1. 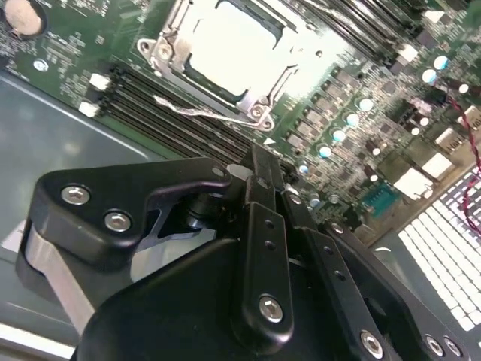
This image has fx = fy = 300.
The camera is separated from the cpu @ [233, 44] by 0.180 meters.
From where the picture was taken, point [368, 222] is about 0.237 meters away.
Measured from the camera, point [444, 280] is 0.172 meters away.
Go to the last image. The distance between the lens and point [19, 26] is 0.177 meters.
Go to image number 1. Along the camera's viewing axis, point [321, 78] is 0.197 meters out.
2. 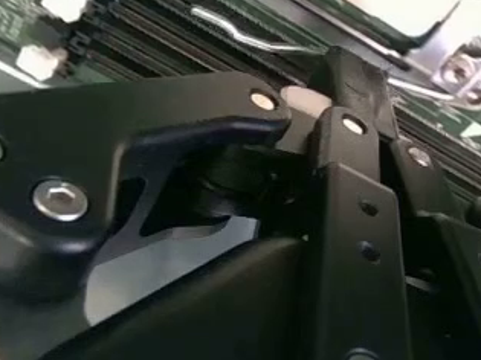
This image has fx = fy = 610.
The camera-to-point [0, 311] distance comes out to 0.072 meters.
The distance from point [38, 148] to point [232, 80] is 0.045 meters.
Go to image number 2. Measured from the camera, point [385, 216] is 0.092 meters away.
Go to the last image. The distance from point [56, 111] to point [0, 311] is 0.028 meters.
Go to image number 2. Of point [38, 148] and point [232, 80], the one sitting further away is point [232, 80].
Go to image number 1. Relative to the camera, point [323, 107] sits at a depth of 0.200 meters.
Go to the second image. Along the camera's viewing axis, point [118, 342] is 0.066 meters out.
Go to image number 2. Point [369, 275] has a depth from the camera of 0.079 meters.
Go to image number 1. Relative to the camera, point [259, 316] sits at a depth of 0.060 meters.
